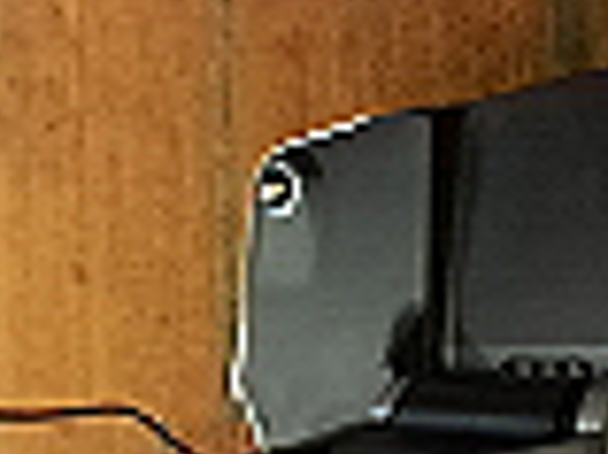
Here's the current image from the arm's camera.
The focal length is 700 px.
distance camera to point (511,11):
86.0 cm
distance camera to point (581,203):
52.4 cm
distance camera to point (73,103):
157.1 cm
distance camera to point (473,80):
88.9 cm
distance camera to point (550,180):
54.9 cm
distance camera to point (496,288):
56.3 cm
